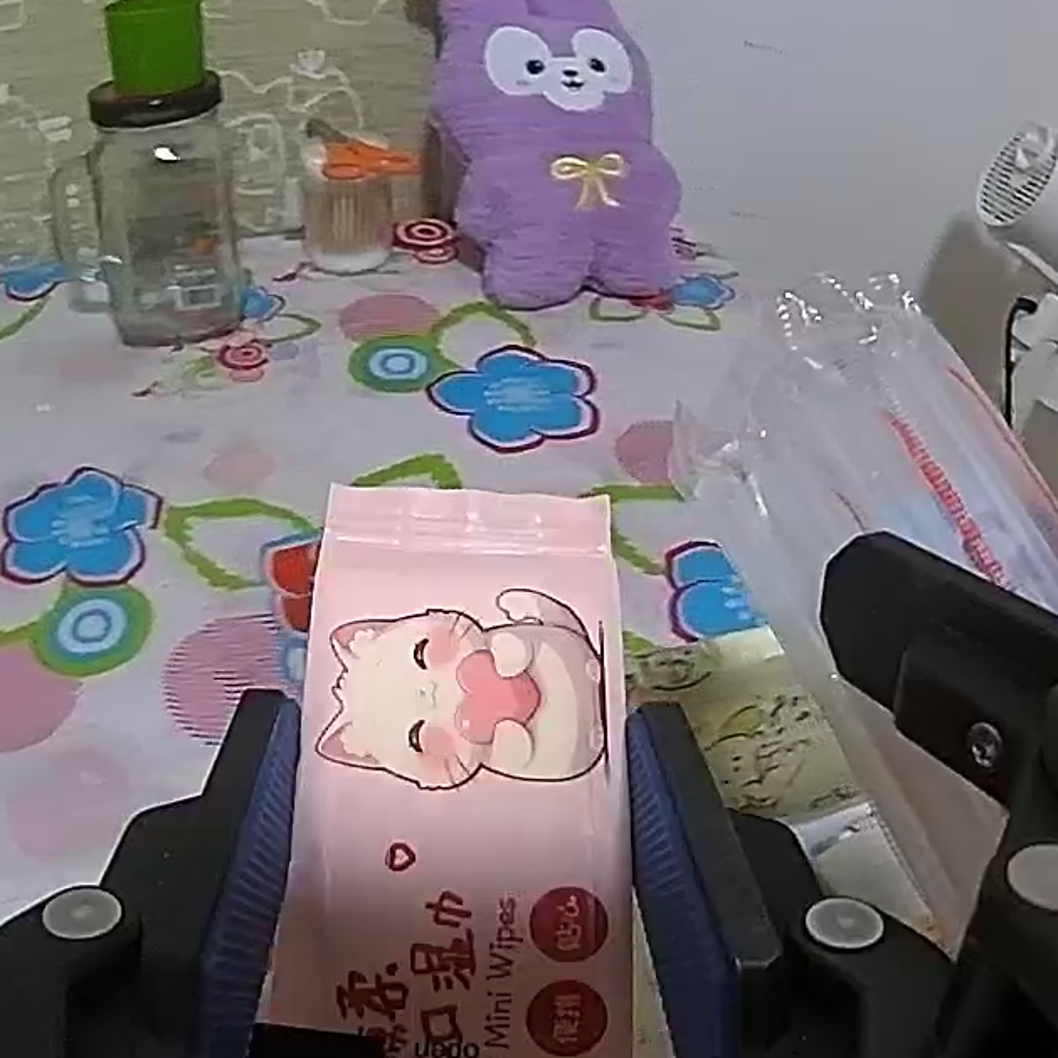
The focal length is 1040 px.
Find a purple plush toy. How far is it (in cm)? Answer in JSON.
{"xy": [540, 81], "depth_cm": 57.1}
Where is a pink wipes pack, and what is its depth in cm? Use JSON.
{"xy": [456, 894], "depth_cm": 10.6}
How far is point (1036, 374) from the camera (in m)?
0.729
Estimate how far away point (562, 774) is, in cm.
11.5
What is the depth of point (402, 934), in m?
0.103
